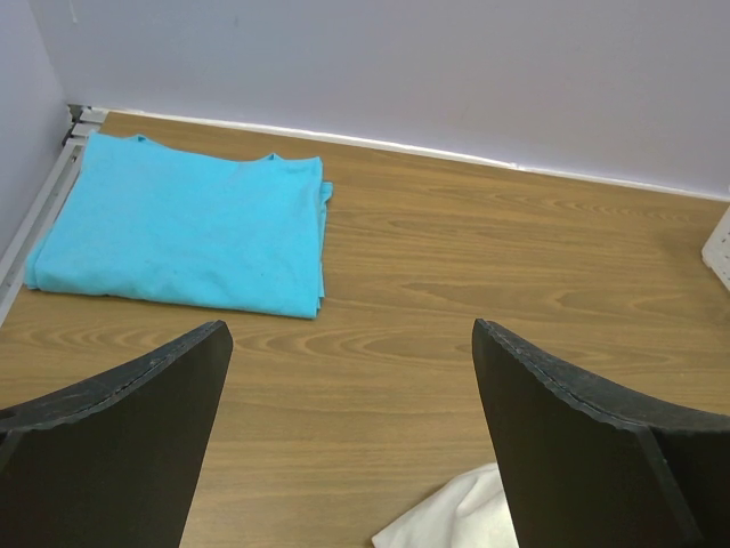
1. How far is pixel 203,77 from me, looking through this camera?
~54.8cm
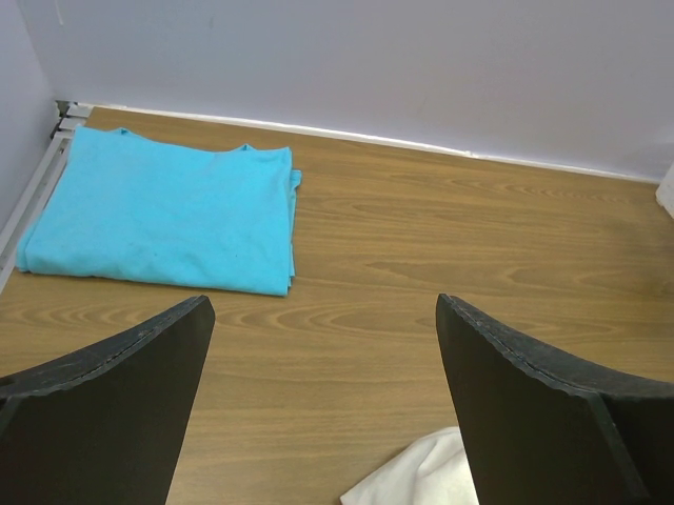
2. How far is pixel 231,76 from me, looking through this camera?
~55.6cm
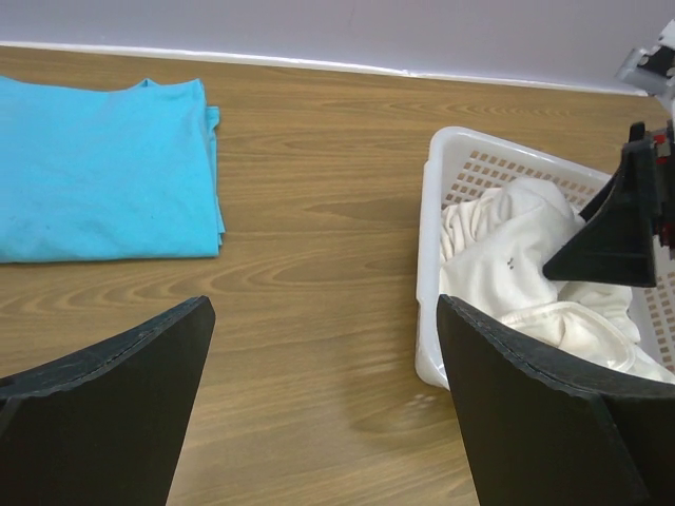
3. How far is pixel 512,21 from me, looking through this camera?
~59.1cm
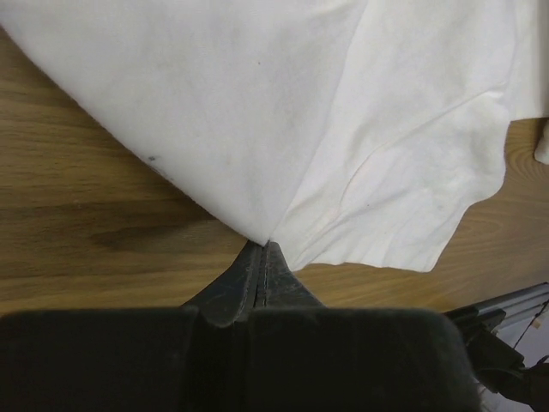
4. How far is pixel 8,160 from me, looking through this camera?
~10.9cm
